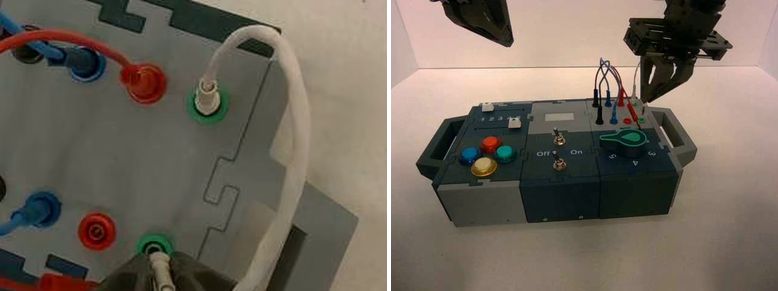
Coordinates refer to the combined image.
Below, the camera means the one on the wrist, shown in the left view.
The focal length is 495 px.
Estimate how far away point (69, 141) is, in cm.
18.1
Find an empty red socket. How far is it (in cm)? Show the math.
Position in the image: (95, 231)
Opposite edges: (78, 232), (116, 232)
Apparent size = 116 − 78 = 38 px
Real size ≈ 1.4 cm
Depth = focal length × real size ÷ apparent size = 495 × 1.4 ÷ 38 = 18.2 cm
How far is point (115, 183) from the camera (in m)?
0.180
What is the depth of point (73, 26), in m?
0.175
